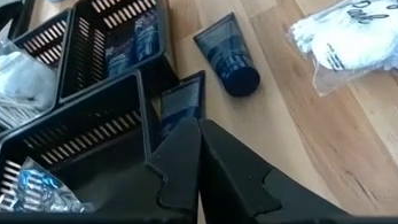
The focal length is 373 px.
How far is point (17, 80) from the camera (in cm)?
40.7
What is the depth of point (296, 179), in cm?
24.0
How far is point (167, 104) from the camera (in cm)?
32.3
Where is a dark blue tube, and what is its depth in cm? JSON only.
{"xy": [228, 56], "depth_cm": 29.8}
